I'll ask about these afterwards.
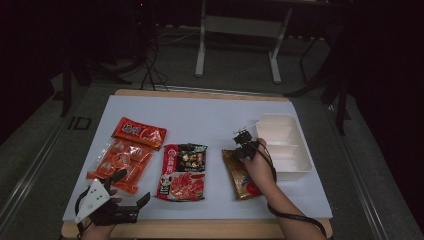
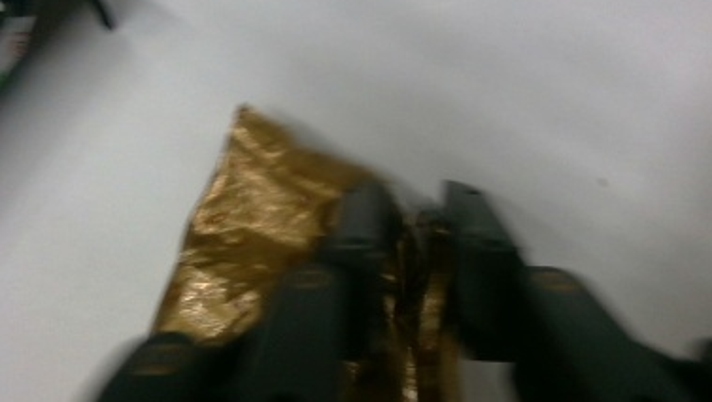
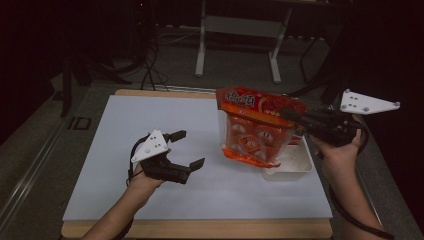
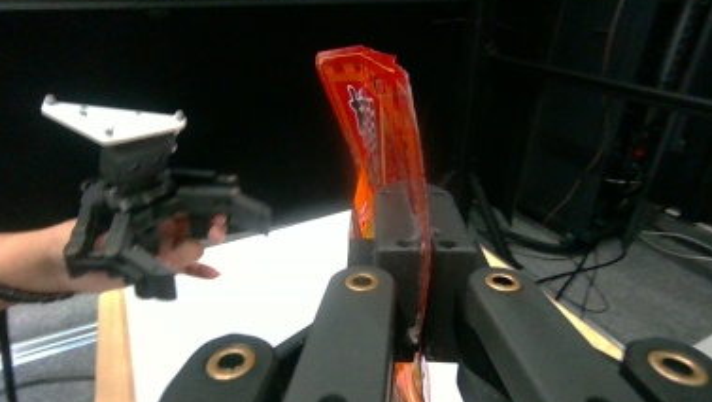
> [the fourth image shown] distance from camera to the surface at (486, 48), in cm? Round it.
It's roughly 152 centimeters from the lens.
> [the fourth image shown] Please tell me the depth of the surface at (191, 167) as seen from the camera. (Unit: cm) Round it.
Somewhere near 126 centimeters.
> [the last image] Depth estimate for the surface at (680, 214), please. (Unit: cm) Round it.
About 193 centimeters from the camera.
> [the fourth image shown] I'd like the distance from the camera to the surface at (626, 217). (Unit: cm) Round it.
The depth is 172 centimeters.
